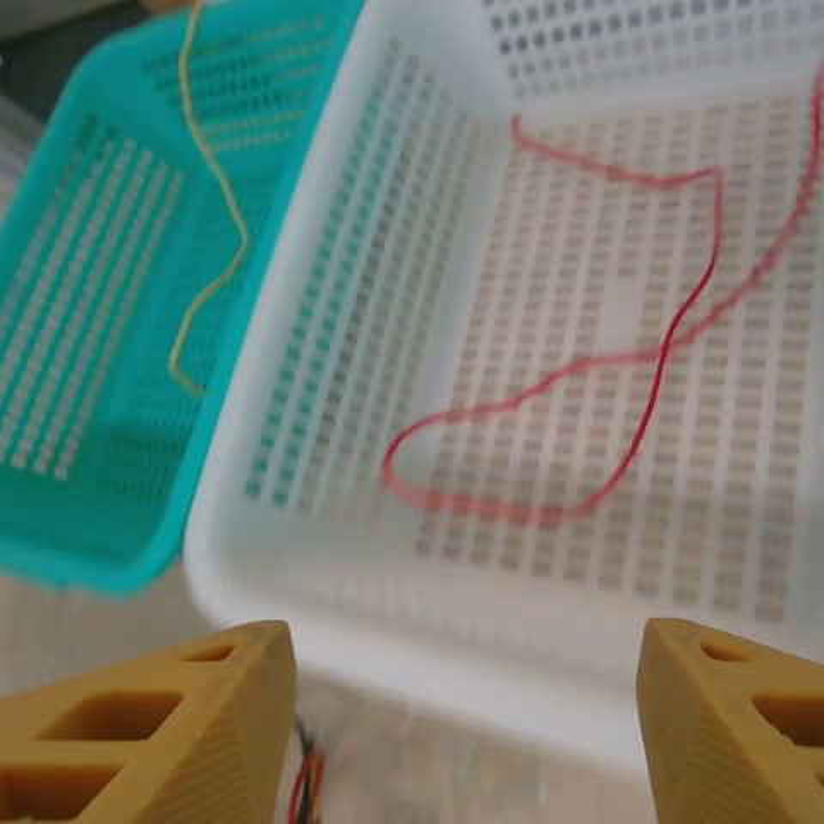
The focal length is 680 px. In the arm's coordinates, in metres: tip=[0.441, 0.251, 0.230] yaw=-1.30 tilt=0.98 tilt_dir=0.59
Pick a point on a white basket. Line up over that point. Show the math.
White basket: pixel (484, 672)
Where the gripper would land: (694, 698)
Error right in the picture: about -0.045 m
Error up in the picture: about 0.005 m
Picture right, in the arm's axes = (cos(yaw), sin(yaw)) = (cos(-1.30), sin(-1.30)) = (0.267, -0.964)
Picture up, in the arm's axes = (-sin(yaw), cos(yaw)) = (0.964, 0.267)
Move = error right * picture right + error up * picture up = -0.045 * (0.267, -0.964) + 0.005 * (0.964, 0.267) = (-0.007, 0.045) m
Target = tip + move = (0.441, 0.251) + (-0.007, 0.045) = (0.434, 0.296) m
Distance to move = sqrt((-0.007)^2 + 0.045^2) = 0.046 m
Lined up before moving (within 0.02 m)? 0.046 >= 0.02, so no
